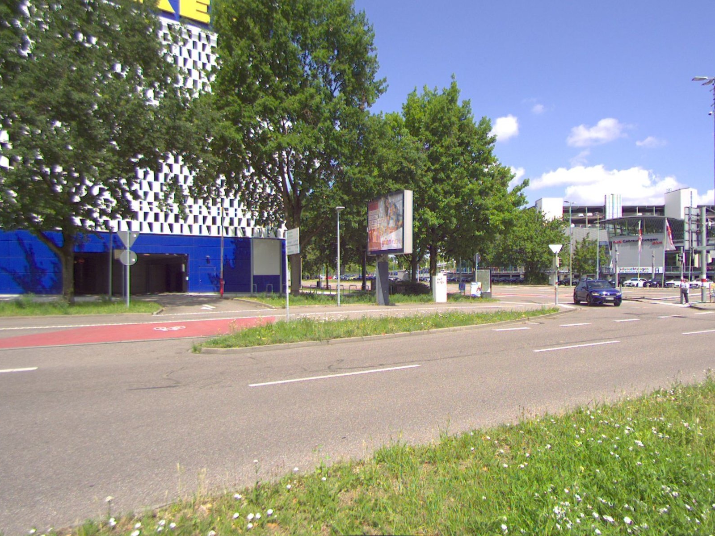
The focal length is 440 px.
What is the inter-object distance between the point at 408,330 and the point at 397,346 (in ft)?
9.16

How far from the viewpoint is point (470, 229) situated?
30.8 metres

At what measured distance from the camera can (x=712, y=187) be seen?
89.8ft

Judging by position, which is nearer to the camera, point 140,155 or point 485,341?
point 485,341

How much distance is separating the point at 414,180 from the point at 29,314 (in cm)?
2064

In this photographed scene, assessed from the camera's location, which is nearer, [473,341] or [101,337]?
[473,341]

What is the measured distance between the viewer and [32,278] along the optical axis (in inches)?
1236

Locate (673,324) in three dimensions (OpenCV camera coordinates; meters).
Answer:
(9.65, 1.67, 12.87)

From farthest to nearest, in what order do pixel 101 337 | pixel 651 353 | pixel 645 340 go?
pixel 101 337, pixel 645 340, pixel 651 353

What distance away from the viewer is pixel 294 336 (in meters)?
10.6

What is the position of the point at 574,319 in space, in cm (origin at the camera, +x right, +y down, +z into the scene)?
(771, 175, 1519)

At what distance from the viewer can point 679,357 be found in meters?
7.55

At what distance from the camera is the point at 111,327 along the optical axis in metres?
13.6

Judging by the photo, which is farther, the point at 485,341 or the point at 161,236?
the point at 161,236

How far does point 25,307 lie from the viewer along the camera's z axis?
16540 mm

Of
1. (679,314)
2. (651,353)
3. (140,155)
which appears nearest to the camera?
(651,353)

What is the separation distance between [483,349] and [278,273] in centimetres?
2551

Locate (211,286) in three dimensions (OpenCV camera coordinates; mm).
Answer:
(-12054, 1478, 37373)

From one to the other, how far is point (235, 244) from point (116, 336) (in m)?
26.8

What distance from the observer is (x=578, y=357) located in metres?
7.73

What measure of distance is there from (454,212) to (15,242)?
29.8m

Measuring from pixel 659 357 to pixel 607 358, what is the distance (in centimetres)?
97

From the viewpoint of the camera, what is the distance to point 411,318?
43.6 ft
